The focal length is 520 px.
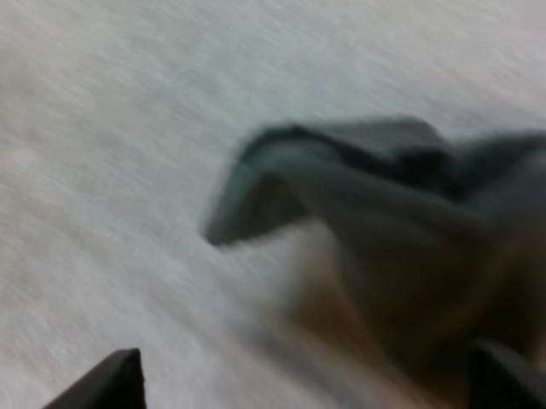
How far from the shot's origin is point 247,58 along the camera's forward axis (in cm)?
35.1

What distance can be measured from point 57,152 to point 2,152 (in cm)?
4.1

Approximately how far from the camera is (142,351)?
1.120 ft

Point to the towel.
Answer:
(384, 196)

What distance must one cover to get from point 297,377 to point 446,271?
0.120 metres

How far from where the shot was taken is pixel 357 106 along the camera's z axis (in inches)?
13.32

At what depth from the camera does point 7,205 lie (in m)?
0.361

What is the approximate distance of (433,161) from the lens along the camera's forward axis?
0.276m

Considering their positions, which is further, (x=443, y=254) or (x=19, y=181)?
(x=19, y=181)

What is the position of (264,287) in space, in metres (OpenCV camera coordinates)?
(-0.009, 0.049, 0.335)

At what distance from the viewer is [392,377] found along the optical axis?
0.322 metres

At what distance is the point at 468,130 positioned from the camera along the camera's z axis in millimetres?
328

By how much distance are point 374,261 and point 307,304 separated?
58mm

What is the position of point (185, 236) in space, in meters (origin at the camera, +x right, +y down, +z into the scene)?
(-0.062, 0.016, 0.344)

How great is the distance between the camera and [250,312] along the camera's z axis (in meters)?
0.335

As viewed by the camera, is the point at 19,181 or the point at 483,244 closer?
the point at 483,244

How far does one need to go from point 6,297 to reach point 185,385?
0.137m
